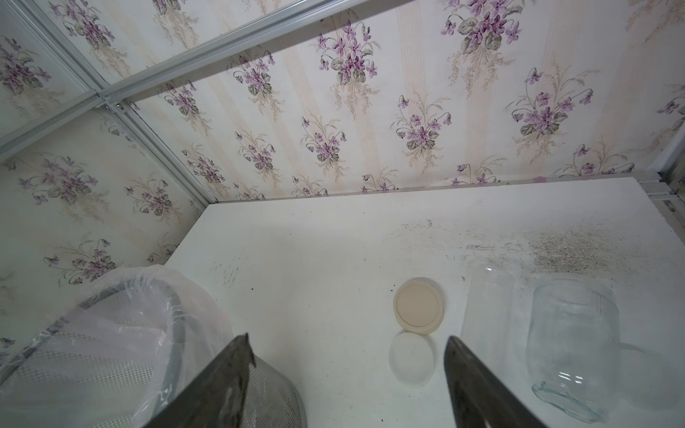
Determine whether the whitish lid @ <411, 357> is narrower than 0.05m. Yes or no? no
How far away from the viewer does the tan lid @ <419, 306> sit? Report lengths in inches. about 15.9in
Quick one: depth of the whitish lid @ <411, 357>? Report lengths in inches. about 14.4in
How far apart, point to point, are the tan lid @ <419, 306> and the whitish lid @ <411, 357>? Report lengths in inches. about 2.9in
